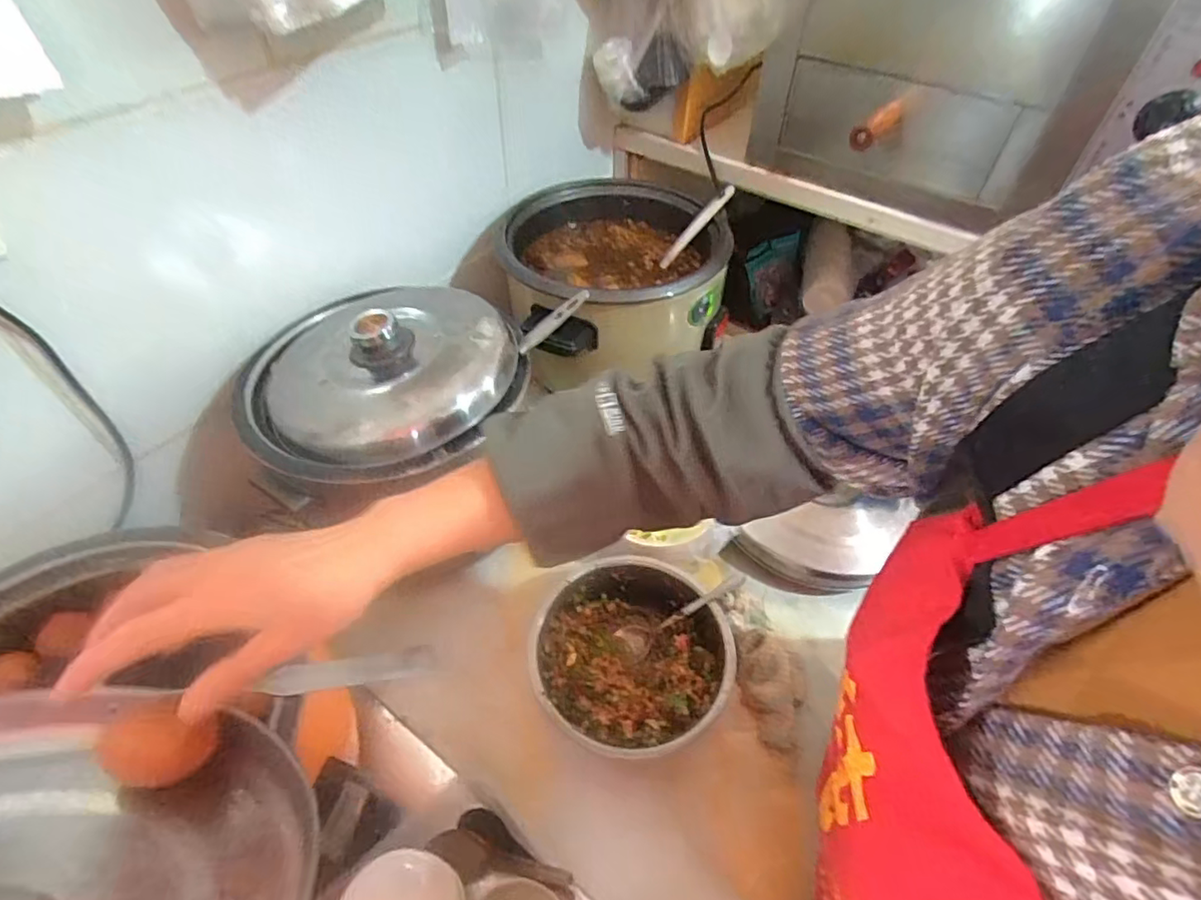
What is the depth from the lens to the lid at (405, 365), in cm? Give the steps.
Edges: (265, 370), (518, 369)
True size parallel to the image plane ≈ 26.0 cm
Size in the image = sqrt((518 - 265)^2 + (370 - 369)^2) = 253 px
Focal length ≈ 590 px
Distance from the camera = focal length * true size / size in the image = 590 * 26.0 / 253 = 60.6 cm
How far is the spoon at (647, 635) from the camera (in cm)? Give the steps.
Edges: (614, 639), (745, 579)
True size parallel to the image plane ≈ 16.0 cm
Size in the image = sqrt((745 - 614)^2 + (639 - 579)^2) = 144 px
Distance from the camera = focal length * true size / size in the image = 590 * 16.0 / 144 = 65.6 cm
